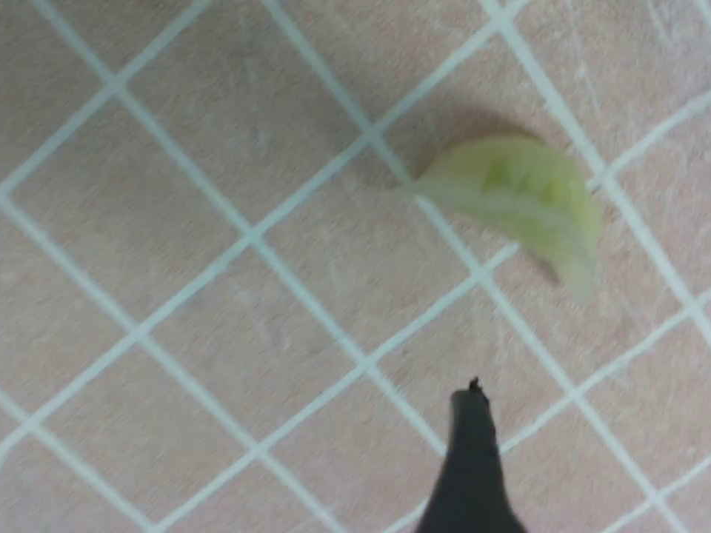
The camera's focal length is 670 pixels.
Is distance camera to the surface at [566, 226] smaller than 300mm? Yes or no?
=> yes
What depth would a depth sensor at the camera report for the surface at [586, 89]? Give it in millimeters. A rough figure will do. Digits only.
=> 174
Locate a light-green dumpling with one point. Answer 'not visible' if you can't see it.
=> [518, 200]
